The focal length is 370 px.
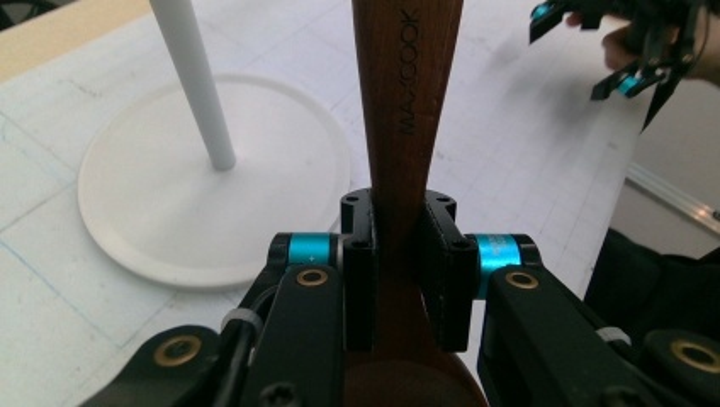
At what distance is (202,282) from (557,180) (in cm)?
32.5

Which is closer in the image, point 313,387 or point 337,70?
point 313,387

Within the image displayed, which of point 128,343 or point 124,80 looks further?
point 124,80

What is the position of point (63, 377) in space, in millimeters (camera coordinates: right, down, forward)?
(-176, 103, 217)

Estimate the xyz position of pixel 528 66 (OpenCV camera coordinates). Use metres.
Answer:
(0.203, -0.165, 0.440)

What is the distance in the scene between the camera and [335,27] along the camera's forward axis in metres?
0.424

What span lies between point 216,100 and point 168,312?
0.144 metres

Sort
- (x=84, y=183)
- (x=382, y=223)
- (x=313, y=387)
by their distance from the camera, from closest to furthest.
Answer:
(x=313, y=387) → (x=382, y=223) → (x=84, y=183)

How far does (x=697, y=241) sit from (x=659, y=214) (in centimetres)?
12.8

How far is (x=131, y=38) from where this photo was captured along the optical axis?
0.367 metres

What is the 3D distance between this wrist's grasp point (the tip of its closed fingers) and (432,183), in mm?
226

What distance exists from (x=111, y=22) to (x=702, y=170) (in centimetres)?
174.7

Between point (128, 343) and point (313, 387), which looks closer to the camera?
point (313, 387)

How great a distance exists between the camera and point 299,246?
0.277 feet

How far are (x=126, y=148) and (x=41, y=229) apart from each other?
0.081 m

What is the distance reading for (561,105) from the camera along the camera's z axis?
413mm

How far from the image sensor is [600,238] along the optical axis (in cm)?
32.9

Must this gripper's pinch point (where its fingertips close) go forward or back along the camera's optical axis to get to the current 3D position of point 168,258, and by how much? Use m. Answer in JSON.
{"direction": "forward", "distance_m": 0.138}

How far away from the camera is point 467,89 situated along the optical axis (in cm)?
40.4

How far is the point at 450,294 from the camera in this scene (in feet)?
0.260

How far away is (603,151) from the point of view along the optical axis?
1.266 feet

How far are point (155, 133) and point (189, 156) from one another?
0.125 feet

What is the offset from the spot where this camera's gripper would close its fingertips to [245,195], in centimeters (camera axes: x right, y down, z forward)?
(-9.8, -1.4, 17.1)

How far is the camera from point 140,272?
0.243 metres

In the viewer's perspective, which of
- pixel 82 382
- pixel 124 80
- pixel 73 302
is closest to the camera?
pixel 82 382

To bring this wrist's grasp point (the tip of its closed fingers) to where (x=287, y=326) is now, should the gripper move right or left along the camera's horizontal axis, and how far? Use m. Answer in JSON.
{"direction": "left", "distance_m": 0.021}

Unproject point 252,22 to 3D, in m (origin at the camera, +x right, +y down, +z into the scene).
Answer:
(-0.120, -0.201, 0.407)
